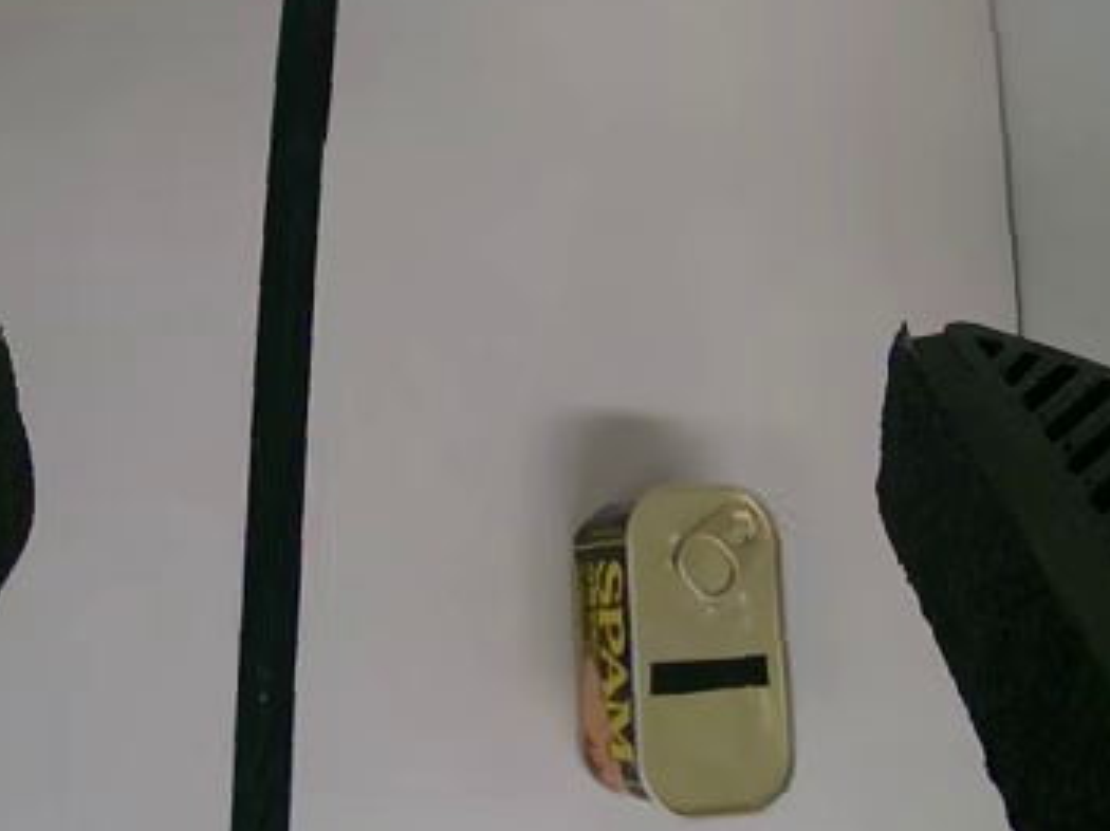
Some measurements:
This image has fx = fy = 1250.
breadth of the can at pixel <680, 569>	6.7 cm.
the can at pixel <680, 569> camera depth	39.6 cm.
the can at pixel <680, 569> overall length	9.8 cm.
